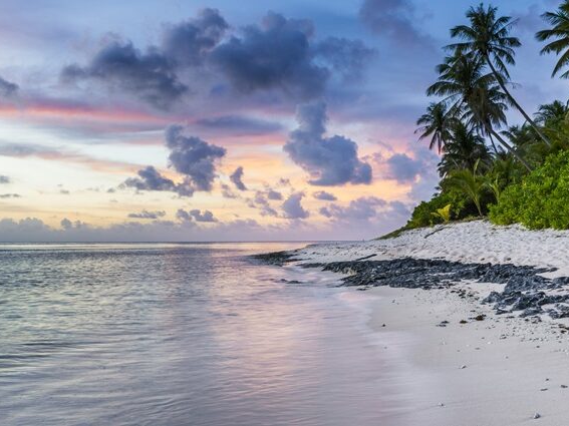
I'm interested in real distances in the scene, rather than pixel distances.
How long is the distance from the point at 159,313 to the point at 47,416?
23.4 feet

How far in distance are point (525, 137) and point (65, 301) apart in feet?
137

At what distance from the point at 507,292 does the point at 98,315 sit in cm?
873

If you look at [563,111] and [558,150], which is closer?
[558,150]

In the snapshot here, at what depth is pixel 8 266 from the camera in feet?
126

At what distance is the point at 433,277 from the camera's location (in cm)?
1334

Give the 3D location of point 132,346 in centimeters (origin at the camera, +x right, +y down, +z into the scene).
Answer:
(-229, 204, 808)

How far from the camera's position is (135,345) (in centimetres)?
815

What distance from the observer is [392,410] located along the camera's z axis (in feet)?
13.4

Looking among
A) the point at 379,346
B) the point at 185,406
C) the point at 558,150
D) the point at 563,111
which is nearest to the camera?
the point at 185,406

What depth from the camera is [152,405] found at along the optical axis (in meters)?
4.86

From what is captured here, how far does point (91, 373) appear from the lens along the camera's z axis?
6366mm

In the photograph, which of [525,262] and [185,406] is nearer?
[185,406]

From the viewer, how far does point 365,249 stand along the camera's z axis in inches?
1212

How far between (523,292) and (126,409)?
661cm

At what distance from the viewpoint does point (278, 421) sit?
162 inches

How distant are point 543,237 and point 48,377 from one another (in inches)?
603

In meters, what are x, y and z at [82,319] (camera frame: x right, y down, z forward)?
(-4.26, 2.27, 11.37)

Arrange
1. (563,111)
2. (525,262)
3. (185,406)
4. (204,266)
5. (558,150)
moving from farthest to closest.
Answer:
(563,111) → (204,266) → (558,150) → (525,262) → (185,406)

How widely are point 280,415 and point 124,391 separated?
77.7 inches

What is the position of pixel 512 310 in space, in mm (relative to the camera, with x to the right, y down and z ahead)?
(3428, 1468, 7370)

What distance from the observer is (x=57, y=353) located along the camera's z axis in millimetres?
7814

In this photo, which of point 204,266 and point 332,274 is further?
point 204,266
